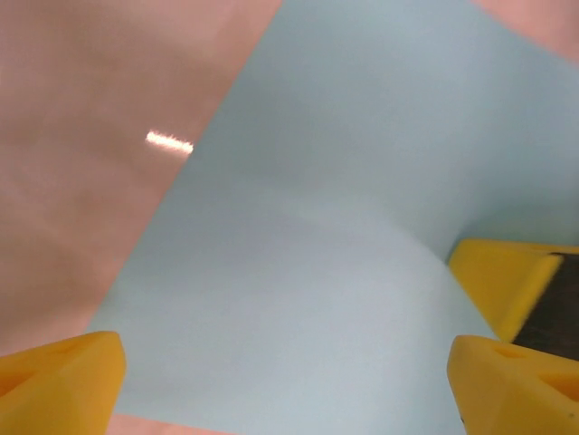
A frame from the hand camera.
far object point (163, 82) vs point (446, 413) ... point (446, 413)
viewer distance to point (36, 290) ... 10.0cm
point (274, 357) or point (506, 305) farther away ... point (274, 357)
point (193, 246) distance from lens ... 11.8cm
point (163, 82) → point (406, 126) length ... 9.6cm
